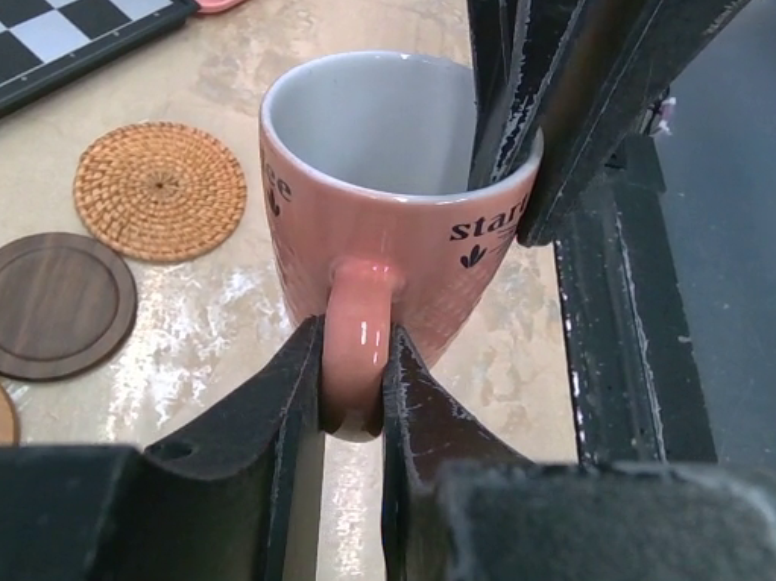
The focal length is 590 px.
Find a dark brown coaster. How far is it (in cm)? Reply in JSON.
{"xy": [47, 308], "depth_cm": 32.9}
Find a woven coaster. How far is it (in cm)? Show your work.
Position in the image: (158, 190)
Edge pixels: (75, 192), (245, 192)
Size in the image = 245 − 75 = 170 px
Real size ≈ 10.5 cm
Depth = focal length × real size / size in the image = 590 × 10.5 / 170 = 36.4 cm
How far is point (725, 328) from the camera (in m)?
0.48
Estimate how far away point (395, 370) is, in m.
0.11
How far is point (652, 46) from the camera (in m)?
0.11
